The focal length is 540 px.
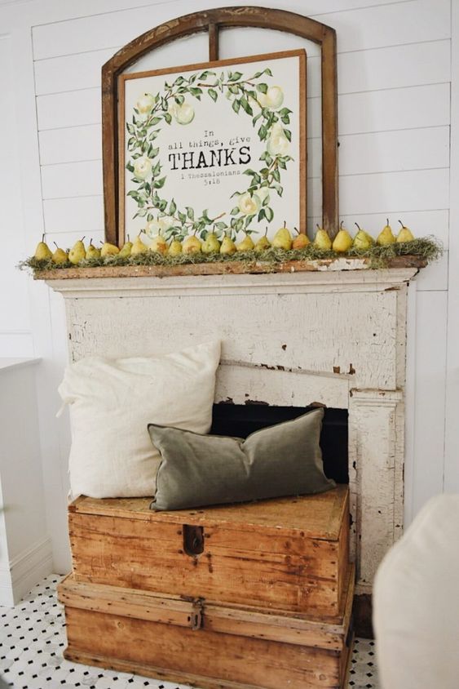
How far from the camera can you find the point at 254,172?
6.59ft

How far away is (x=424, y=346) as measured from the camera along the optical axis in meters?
1.96

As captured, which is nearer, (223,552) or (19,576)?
(223,552)

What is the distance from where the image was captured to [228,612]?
169 centimetres

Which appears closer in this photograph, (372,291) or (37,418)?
(372,291)

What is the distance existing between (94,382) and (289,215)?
3.06ft

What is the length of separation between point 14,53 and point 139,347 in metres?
1.39

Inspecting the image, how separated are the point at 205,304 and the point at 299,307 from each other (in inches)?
14.2

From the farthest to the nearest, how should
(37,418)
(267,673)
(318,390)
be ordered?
1. (37,418)
2. (318,390)
3. (267,673)

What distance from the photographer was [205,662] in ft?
5.81

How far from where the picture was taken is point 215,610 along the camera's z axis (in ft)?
5.60

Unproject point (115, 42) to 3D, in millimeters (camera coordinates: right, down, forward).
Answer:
(-463, -1222, 2178)

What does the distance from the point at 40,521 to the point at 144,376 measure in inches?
42.7

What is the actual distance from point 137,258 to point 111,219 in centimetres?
31

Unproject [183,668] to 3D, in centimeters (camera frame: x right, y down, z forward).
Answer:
(-16, 109, 180)

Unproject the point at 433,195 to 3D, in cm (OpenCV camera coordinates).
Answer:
(72, -52, 189)

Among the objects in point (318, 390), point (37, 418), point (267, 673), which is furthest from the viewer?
point (37, 418)

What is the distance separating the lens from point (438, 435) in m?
2.00

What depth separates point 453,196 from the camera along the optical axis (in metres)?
1.87

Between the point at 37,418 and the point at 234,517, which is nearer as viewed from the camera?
the point at 234,517

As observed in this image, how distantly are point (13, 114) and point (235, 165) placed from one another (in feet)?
3.57

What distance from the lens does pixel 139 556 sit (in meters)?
1.79

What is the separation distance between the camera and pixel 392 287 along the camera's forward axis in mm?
1839
